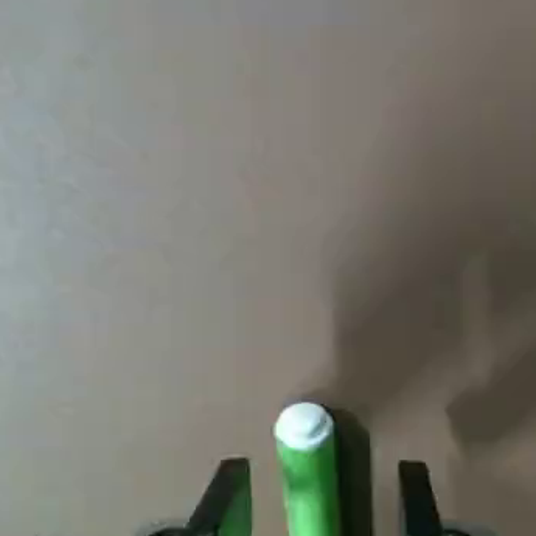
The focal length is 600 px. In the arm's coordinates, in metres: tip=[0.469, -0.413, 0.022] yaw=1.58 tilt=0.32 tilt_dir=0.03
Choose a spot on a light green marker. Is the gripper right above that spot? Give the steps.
Light green marker: at (314, 522)
Spot straight below the gripper: (327, 470)
Offset right in the image ≈ -0.004 m
Offset up in the image ≈ -0.018 m
Image right, in the arm's axes = (cos(yaw), sin(yaw)) = (cos(1.58), sin(1.58)) = (-0.009, 1.000)
Image up, in the arm's axes = (-sin(yaw), cos(yaw)) = (-1.000, -0.009)
Move = offset right · image right + offset up · image up = -0.004 · (-0.009, 1.000) + (-0.018) · (-1.000, -0.009) = (0.018, -0.004) m
New position = tip + move = (0.469, -0.413) + (0.018, -0.004) = (0.487, -0.417) m
Length of the move = √(0.018² + (-0.004)²) = 0.018 m
Lined up (within 0.02 m)? 0.018 < 0.02, so yes
